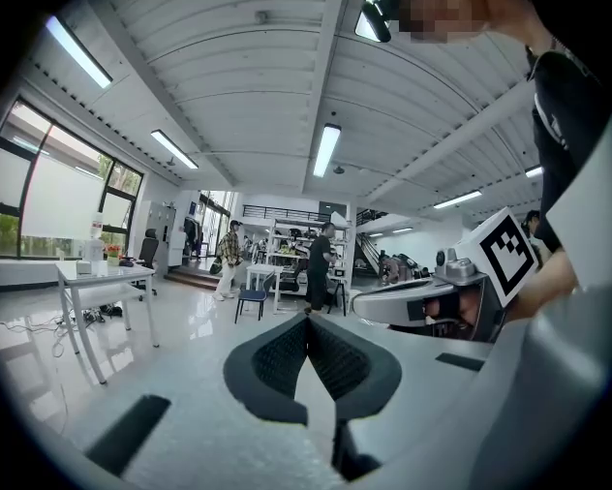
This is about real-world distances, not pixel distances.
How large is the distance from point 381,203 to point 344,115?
10.386ft

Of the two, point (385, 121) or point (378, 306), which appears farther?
point (385, 121)

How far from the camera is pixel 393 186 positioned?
2767 mm

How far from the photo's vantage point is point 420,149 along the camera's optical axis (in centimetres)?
172.7

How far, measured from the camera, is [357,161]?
7.967 ft

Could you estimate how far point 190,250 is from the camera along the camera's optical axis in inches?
163.16

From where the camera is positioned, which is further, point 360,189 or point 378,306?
point 360,189

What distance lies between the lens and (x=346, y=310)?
8.905ft

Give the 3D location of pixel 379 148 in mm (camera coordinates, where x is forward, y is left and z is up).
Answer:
(1986, -1196, 1574)

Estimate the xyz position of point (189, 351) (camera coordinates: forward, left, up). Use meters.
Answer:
(1.049, 1.165, -1.071)

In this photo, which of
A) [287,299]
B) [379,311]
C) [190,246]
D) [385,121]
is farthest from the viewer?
[190,246]

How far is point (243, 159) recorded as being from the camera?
2.68 m

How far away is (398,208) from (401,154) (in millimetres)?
2551

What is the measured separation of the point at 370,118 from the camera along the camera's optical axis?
1.44 meters

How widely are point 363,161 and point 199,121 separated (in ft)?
9.37

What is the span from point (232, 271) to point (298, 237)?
1587 mm

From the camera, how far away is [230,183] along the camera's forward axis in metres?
3.48

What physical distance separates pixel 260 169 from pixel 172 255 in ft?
10.86

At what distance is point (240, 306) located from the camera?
243.6 cm

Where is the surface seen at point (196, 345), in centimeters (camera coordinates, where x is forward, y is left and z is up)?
(116.8, 116.5, -107.4)

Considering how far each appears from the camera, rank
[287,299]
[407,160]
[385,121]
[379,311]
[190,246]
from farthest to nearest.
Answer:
[190,246] → [287,299] → [407,160] → [385,121] → [379,311]

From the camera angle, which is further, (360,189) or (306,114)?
(360,189)

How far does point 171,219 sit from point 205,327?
329.8cm
